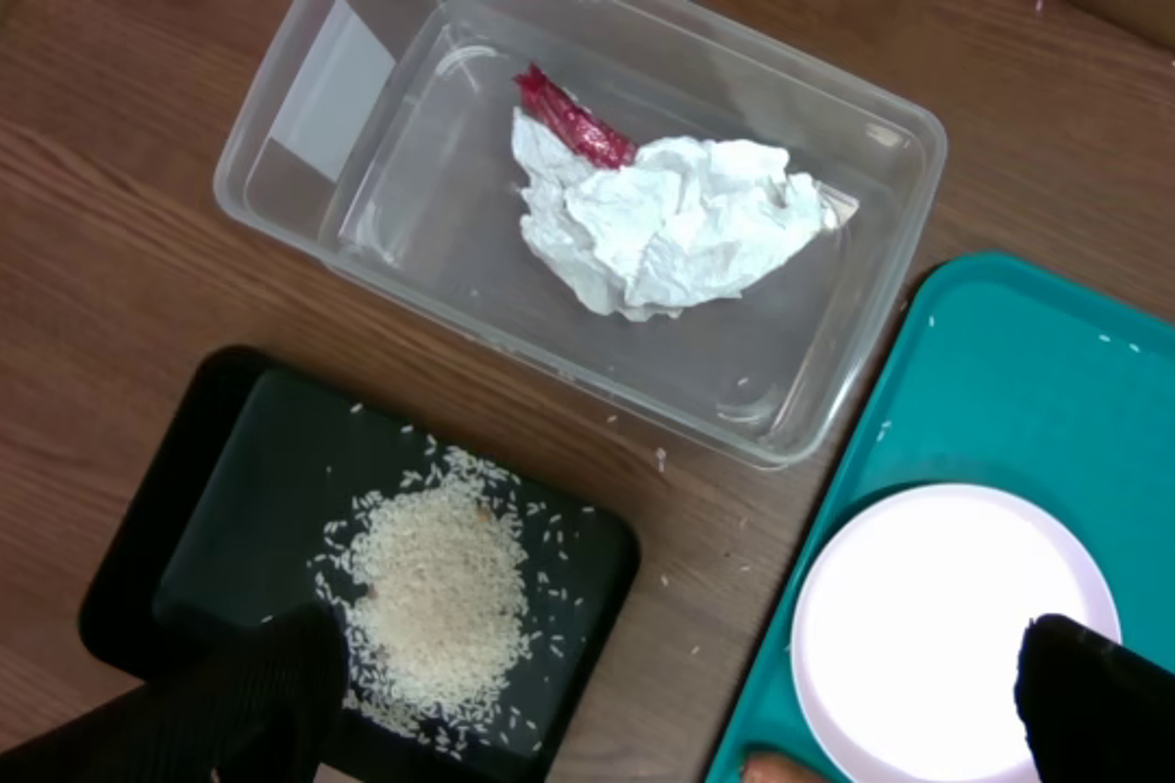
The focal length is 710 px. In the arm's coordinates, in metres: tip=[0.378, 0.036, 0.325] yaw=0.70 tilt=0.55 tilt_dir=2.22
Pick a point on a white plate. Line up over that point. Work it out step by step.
White plate: pixel (951, 564)
Going straight down, the gripper lands at: (667, 498)
Gap right in the image ~ 0.169 m
Gap up in the image ~ -0.037 m
Image right, in the arm's axes = (cos(yaw), sin(yaw)) = (cos(0.70), sin(0.70)) = (0.765, 0.644)
Image up, in the arm's axes = (-sin(yaw), cos(yaw)) = (-0.644, 0.765)
Move = gap right * image right + gap up * image up = 0.169 * (0.765, 0.644) + (-0.037) * (-0.644, 0.765) = (0.153, 0.081) m
New position = tip + move = (0.378, 0.036) + (0.153, 0.081) = (0.531, 0.117) m
Length of the move = sqrt(0.153**2 + 0.081**2) = 0.173 m
Lined up to begin with (within 0.02 m)? 0.173 >= 0.02, so no
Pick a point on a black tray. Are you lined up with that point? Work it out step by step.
Black tray: pixel (275, 453)
Going straight down, the gripper lands at: (667, 498)
Gap right in the image ~ -0.236 m
Gap up in the image ~ 0.024 m
Image right, in the arm's axes = (cos(yaw), sin(yaw)) = (cos(0.70), sin(0.70)) = (0.765, 0.644)
Image up, in the arm's axes = (-sin(yaw), cos(yaw)) = (-0.644, 0.765)
Move = gap right * image right + gap up * image up = -0.236 * (0.765, 0.644) + 0.024 * (-0.644, 0.765) = (-0.196, -0.134) m
New position = tip + move = (0.378, 0.036) + (-0.196, -0.134) = (0.182, -0.098) m
Length of the move = sqrt((-0.196)**2 + (-0.134)**2) = 0.237 m
Lined up (within 0.02 m)? 0.237 >= 0.02, so no
